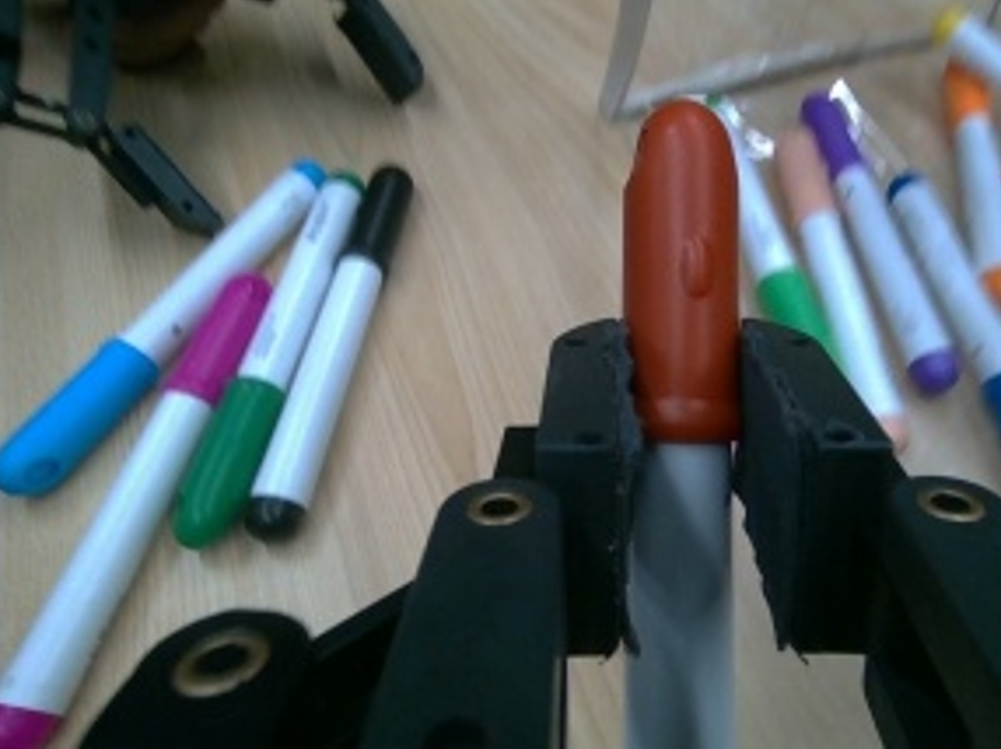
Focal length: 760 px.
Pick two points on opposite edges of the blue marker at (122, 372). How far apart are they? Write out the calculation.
Physical size ~ 13.2 cm
Endpoints: (5, 490), (321, 173)
Size in pixels = sqrt((321 - 5)**2 + (490 - 173)**2) = 448 px
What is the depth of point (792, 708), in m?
0.189
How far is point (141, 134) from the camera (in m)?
0.244
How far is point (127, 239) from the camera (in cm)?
26.0
